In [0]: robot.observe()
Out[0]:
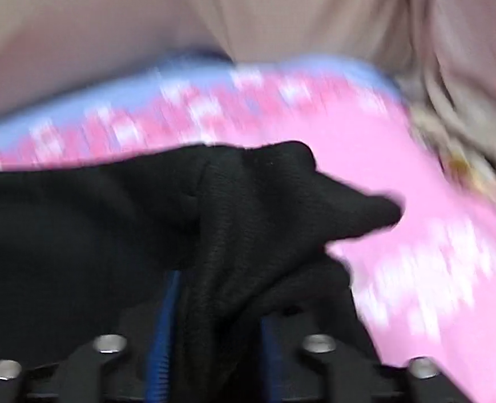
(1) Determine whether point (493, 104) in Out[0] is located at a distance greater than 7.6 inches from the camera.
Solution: yes
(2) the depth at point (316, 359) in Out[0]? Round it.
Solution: 3 inches
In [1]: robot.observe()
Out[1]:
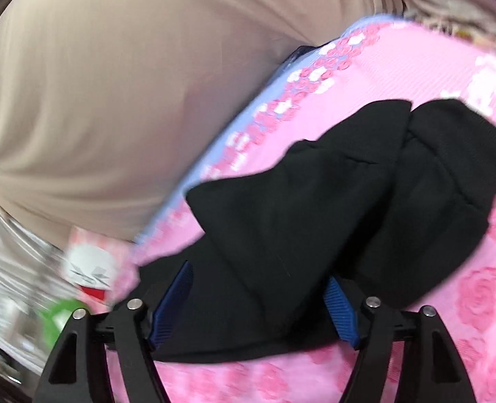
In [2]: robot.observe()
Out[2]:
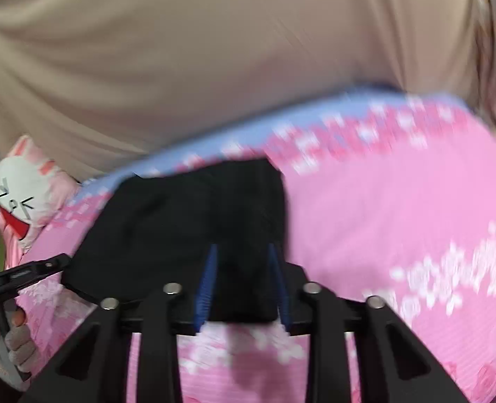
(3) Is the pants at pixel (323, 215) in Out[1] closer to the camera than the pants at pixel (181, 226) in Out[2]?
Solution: yes
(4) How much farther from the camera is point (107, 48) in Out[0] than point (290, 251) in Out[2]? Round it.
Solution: 8 inches
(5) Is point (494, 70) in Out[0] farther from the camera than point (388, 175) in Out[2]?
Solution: yes
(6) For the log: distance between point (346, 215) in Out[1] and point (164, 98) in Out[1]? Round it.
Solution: 16 inches
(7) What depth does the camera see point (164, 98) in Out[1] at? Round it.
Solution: 15 inches
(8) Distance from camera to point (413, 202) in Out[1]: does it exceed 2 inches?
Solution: yes
